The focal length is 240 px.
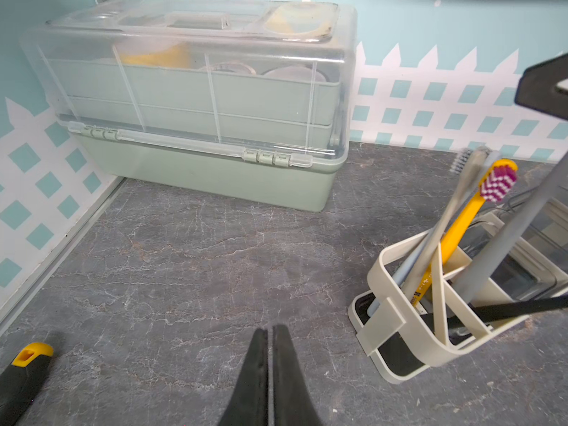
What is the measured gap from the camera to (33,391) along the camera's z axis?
0.706 feet

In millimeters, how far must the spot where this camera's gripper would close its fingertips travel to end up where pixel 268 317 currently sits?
194

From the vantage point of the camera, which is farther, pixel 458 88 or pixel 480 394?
pixel 458 88

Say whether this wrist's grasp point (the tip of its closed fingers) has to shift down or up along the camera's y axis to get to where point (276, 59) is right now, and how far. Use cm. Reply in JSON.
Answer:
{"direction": "up", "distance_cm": 18.4}

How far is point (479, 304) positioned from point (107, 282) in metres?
0.395

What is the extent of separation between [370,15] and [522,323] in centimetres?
44.3

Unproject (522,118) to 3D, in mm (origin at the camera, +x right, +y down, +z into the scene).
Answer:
(440, -164, 467)

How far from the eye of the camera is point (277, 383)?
6.8cm

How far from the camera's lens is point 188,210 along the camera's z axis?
371mm

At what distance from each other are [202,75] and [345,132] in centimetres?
17.3

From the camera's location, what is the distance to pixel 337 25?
0.258 m

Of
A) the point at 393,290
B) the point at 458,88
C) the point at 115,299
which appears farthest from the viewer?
the point at 458,88

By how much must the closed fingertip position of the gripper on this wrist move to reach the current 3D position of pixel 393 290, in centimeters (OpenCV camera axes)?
(9.1, 0.8, 9.6)

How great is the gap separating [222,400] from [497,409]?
257mm

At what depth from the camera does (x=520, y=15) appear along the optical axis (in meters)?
0.369

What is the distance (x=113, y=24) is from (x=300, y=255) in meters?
0.344

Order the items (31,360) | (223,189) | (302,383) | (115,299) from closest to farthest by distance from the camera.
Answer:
(302,383) → (31,360) → (115,299) → (223,189)

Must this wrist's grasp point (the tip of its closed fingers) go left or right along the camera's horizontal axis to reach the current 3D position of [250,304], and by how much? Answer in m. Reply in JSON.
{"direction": "left", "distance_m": 0.035}

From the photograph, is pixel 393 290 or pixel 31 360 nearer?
pixel 393 290

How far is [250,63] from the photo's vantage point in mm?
226

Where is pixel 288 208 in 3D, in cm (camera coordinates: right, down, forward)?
(0.5, -0.7, 38.1)

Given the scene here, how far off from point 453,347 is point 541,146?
557 millimetres

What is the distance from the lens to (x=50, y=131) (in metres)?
0.332

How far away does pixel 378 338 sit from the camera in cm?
22.6

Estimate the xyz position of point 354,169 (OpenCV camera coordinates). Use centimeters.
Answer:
(12.7, -7.5, 44.5)

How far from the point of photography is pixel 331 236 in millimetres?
351

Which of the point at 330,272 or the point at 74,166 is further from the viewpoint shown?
the point at 74,166
